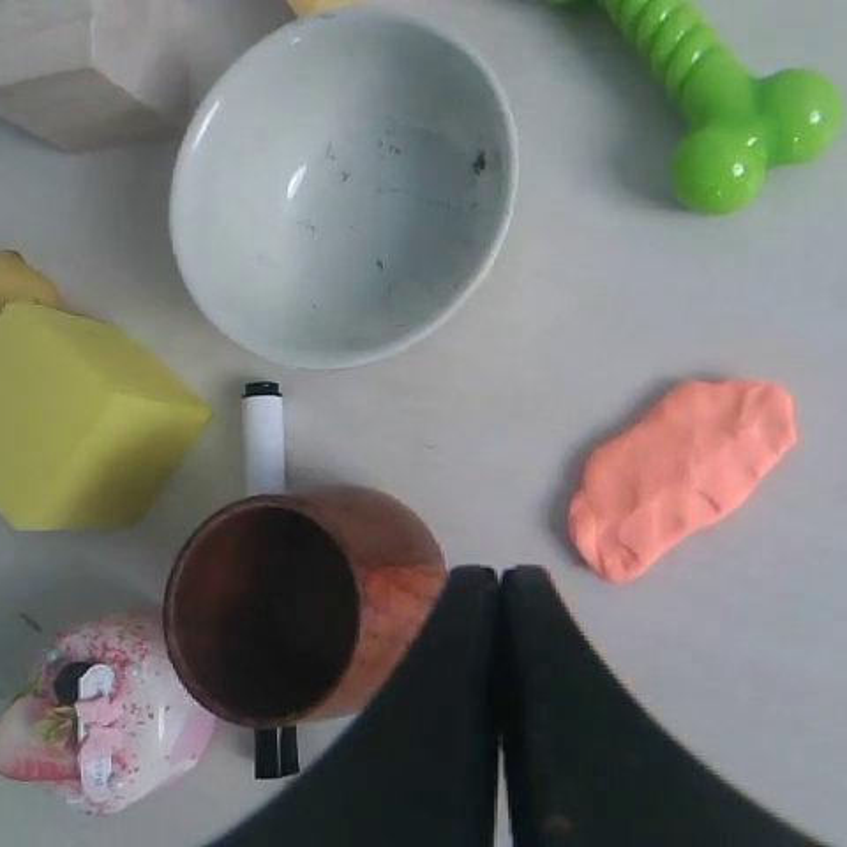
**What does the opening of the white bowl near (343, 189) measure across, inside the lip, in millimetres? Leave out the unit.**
119

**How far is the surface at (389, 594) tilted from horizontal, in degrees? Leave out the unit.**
84

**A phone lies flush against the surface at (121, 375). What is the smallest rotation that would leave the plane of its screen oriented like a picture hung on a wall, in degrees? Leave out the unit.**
1

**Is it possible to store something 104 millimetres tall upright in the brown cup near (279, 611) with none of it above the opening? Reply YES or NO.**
NO.

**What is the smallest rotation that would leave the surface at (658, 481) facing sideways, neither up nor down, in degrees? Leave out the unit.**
87

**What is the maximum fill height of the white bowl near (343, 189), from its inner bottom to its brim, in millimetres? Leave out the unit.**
48

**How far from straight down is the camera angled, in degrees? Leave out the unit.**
22

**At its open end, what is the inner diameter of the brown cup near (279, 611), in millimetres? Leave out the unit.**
63

